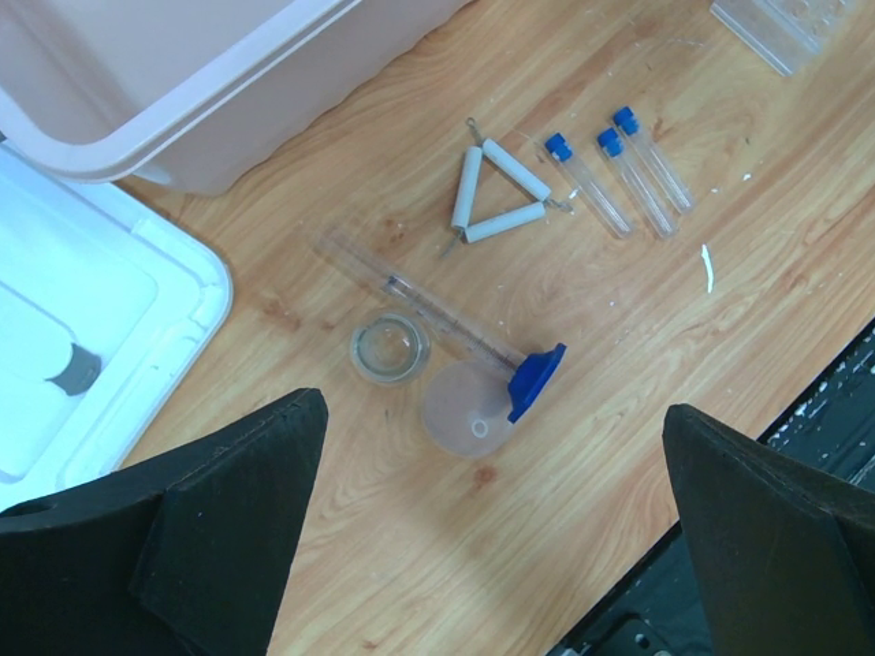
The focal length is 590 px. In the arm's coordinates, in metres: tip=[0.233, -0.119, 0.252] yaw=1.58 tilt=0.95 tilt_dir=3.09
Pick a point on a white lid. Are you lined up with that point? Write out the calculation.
White lid: pixel (47, 267)
Going straight down, the gripper lands at: (464, 387)
Error right in the image ≈ -0.260 m
Error up in the image ≈ 0.068 m
Image right, in the arm's axes = (cos(yaw), sin(yaw)) = (cos(1.58), sin(1.58)) = (-0.009, 1.000)
Image up, in the arm's axes = (-sin(yaw), cos(yaw)) = (-1.000, -0.009)
Move = error right × image right + error up × image up = -0.260 × (-0.009, 1.000) + 0.068 × (-1.000, -0.009) = (-0.066, -0.261) m
Target = tip + move = (0.233, -0.119) + (-0.066, -0.261) = (0.167, -0.380) m
Length of the move = √((-0.066)² + (-0.261)²) = 0.269 m
Lined up (within 0.02 m)? 0.269 ≥ 0.02, so no
